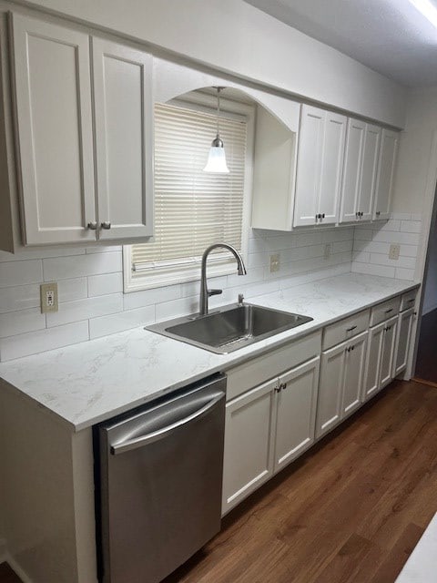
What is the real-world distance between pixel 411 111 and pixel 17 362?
3.37 metres

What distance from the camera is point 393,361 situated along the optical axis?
3504mm

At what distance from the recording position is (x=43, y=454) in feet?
4.98

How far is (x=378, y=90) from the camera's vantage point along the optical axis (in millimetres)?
3104

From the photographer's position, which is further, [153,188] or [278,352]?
[278,352]

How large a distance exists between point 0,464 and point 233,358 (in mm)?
1057

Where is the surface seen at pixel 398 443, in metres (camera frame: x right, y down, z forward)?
(1.18, 0.99, 2.89)

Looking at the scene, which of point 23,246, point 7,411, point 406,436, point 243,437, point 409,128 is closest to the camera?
point 23,246

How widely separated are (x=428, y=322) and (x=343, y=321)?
3.44 m

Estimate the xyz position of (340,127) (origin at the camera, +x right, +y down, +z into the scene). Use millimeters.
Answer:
(780, -1048, 2832)

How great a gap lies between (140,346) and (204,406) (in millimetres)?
438

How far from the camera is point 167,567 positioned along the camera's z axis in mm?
1714

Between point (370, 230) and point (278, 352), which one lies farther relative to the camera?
point (370, 230)

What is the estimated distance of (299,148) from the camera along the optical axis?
254 centimetres

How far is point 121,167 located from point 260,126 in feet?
4.39

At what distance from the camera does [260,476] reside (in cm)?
221

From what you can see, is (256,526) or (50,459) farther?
(256,526)

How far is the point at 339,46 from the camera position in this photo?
8.33 ft

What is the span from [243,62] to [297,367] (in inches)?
59.2

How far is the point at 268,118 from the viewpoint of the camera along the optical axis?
262 centimetres

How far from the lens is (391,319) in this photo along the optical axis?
3309 mm

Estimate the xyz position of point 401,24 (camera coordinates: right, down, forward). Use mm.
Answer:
(906, -1320, 2182)

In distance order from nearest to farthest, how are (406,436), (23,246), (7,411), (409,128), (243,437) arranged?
(23,246)
(7,411)
(243,437)
(406,436)
(409,128)
